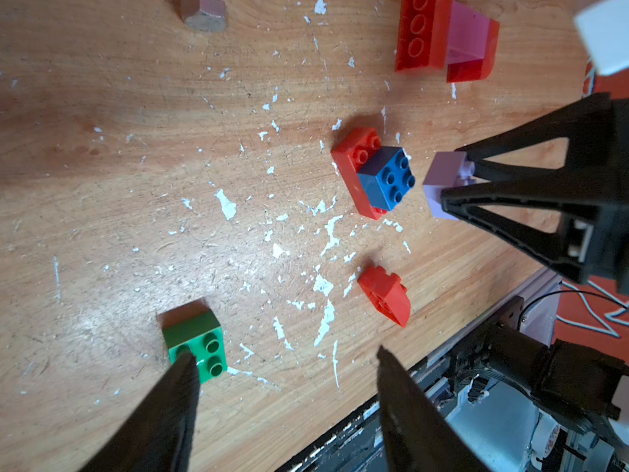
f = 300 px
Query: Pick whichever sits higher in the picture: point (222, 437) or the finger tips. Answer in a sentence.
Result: In the picture, the finger tips appear higher than point (222, 437).
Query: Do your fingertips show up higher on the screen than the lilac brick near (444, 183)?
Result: No.
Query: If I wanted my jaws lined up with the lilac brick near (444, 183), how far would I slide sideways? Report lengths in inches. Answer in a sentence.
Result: The arm's lateral step to align the jaws with the lilac brick near (444, 183) is 4.3 inches right.
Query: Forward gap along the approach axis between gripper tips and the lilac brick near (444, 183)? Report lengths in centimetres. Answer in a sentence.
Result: For the fingertips to be even with the lilac brick near (444, 183), the arm must advance 12.1 centimetres.
